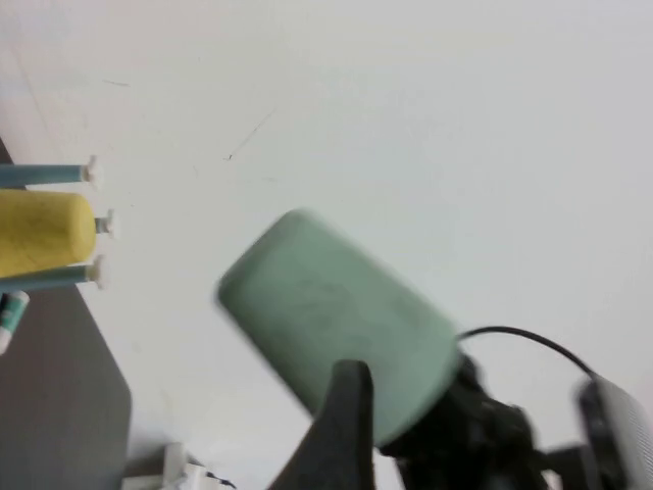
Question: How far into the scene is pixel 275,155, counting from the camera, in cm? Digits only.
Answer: 84.2

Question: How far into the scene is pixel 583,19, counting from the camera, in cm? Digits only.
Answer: 75.5

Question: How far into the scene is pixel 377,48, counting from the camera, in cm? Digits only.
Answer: 76.2

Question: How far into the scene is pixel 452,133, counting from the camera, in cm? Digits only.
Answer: 83.5

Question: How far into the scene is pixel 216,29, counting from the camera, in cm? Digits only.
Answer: 73.7

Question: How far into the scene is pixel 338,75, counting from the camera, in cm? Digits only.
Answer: 77.9

